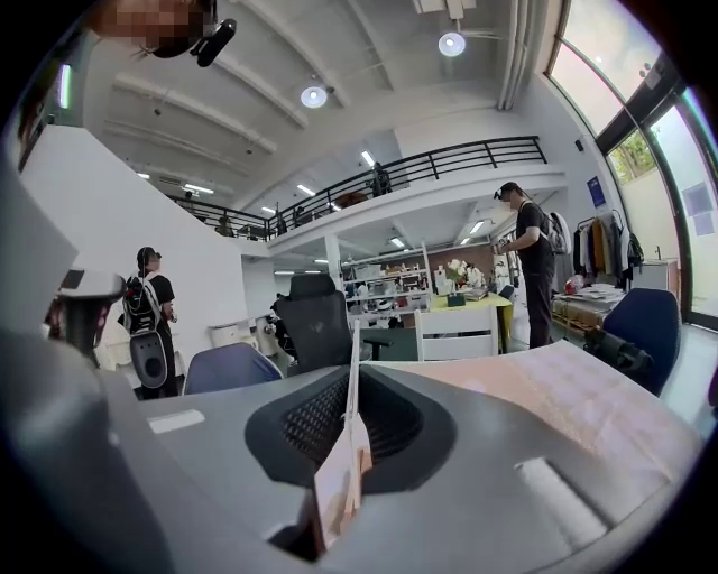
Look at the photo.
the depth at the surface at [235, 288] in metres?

2.58 m.

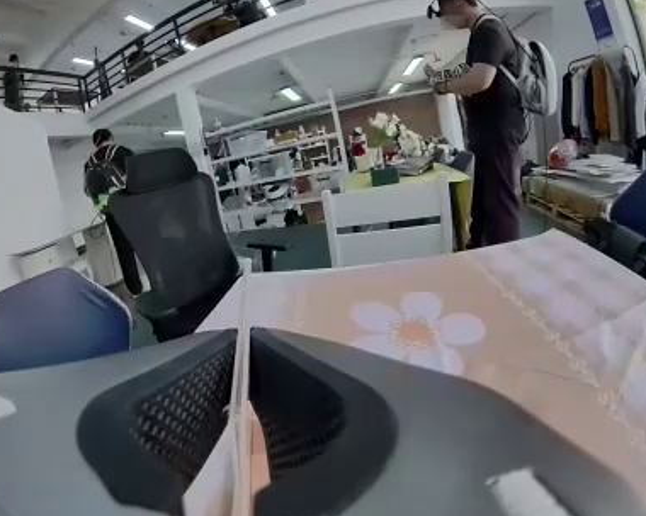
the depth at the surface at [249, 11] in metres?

2.52 m.

